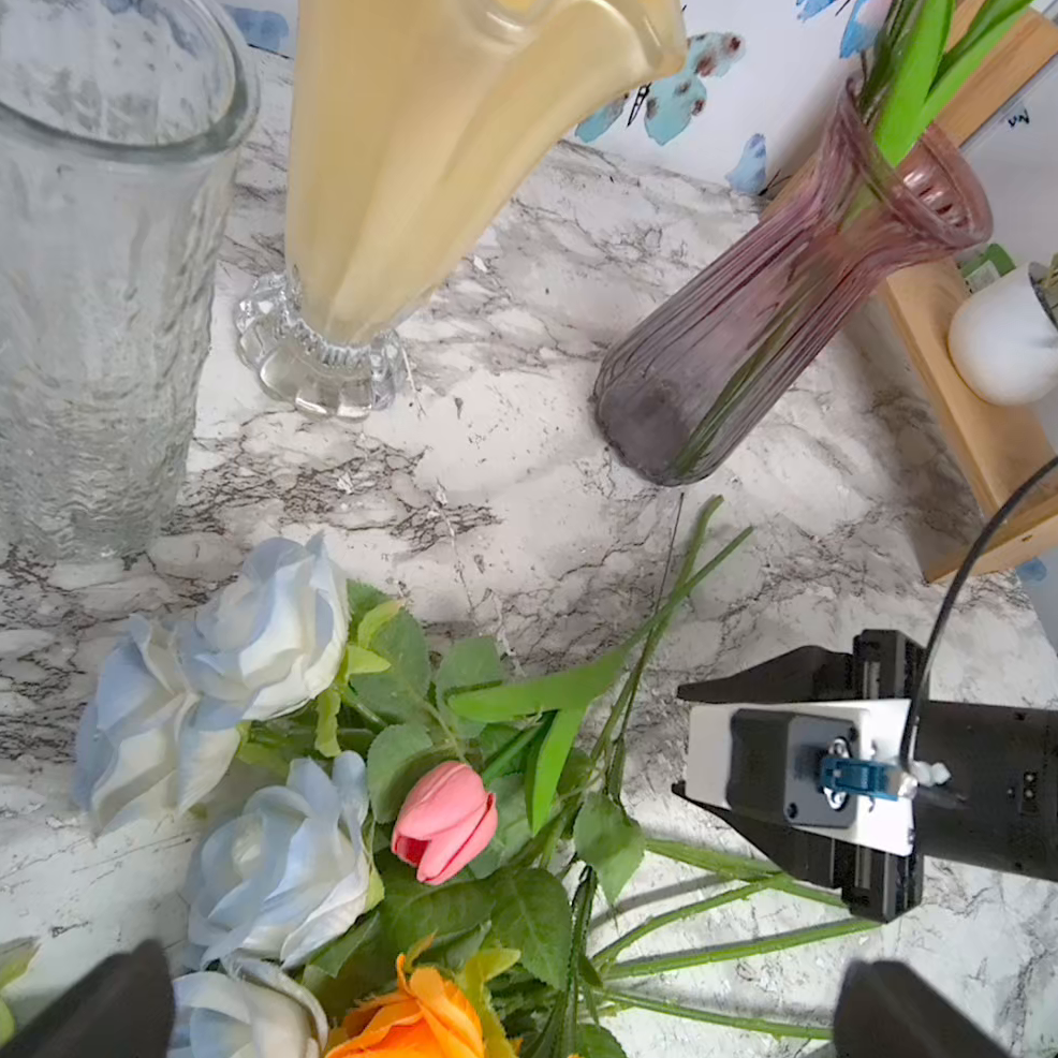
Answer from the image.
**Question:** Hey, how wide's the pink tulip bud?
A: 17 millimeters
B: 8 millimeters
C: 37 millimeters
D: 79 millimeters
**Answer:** C: 37 millimeters

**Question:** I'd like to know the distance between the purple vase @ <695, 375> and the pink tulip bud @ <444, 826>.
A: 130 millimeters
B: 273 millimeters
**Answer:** B: 273 millimeters

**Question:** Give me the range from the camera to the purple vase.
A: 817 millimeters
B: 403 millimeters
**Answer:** B: 403 millimeters

